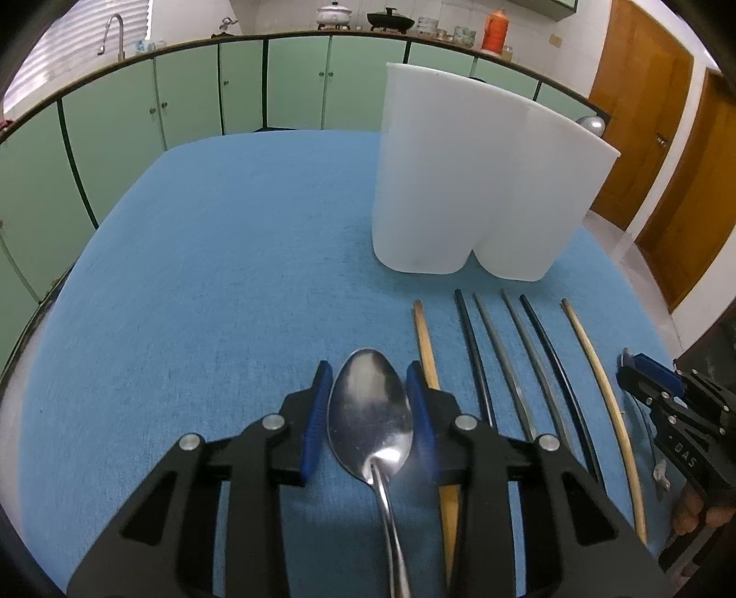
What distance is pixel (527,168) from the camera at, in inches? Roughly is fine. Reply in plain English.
Pixel (527,168) sits 5 inches from the camera.
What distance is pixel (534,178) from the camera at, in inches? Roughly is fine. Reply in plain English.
Pixel (534,178) sits 5 inches from the camera.
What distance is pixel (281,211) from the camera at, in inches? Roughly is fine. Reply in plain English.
Pixel (281,211) sits 8 inches from the camera.
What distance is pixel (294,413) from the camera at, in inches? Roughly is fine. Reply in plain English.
Pixel (294,413) sits 3 inches from the camera.
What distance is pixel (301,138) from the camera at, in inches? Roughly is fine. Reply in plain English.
Pixel (301,138) sits 13 inches from the camera.
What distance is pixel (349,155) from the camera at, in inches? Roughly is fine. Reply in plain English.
Pixel (349,155) sits 12 inches from the camera.
